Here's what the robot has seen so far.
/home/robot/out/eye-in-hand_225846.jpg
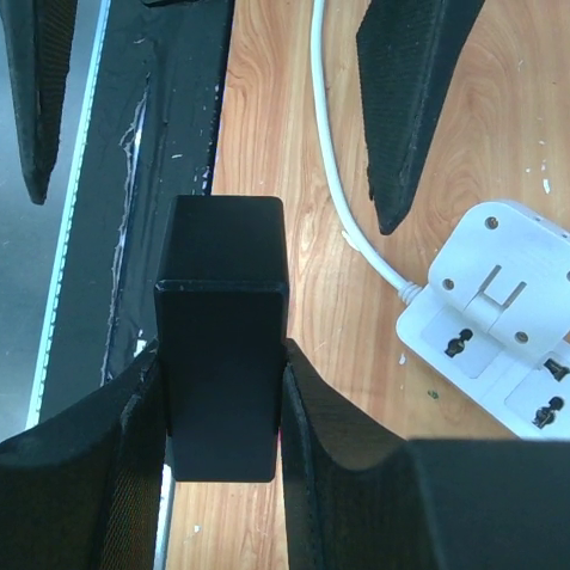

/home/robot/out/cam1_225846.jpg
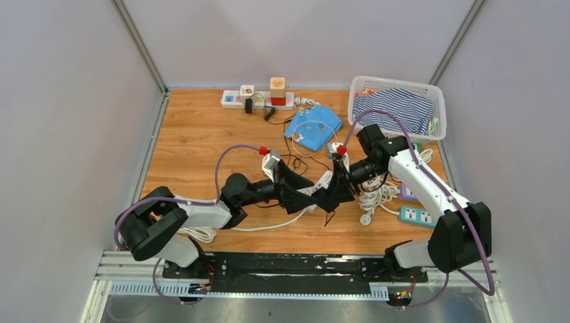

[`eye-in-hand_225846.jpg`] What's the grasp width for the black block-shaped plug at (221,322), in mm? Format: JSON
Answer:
{"answer_mm": 28}
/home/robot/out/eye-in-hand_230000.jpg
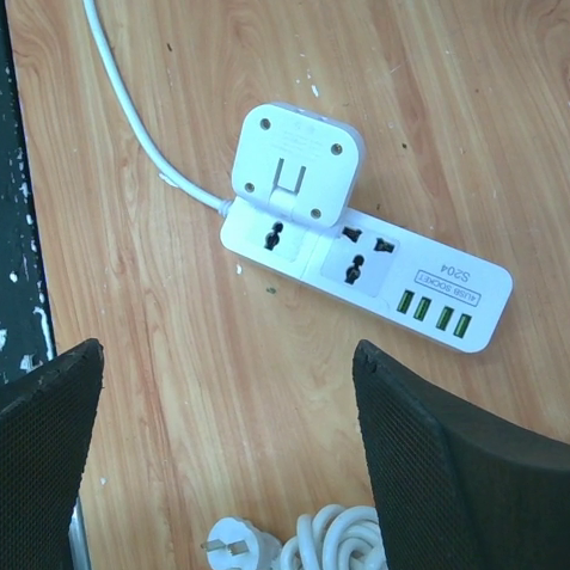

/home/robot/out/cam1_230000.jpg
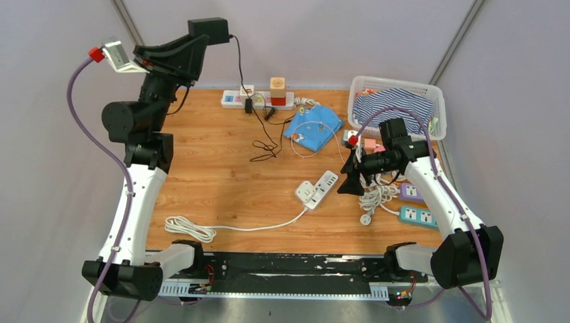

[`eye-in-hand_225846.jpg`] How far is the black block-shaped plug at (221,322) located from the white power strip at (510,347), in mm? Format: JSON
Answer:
{"answer_mm": 177}
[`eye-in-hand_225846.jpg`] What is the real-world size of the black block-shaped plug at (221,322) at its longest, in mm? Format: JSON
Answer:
{"answer_mm": 79}
